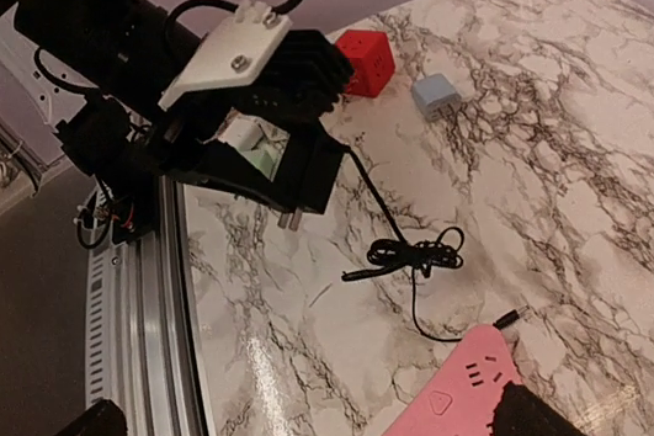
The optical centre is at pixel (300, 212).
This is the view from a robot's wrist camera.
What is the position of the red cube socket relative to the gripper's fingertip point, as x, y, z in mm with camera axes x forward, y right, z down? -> (363, 74, -238)
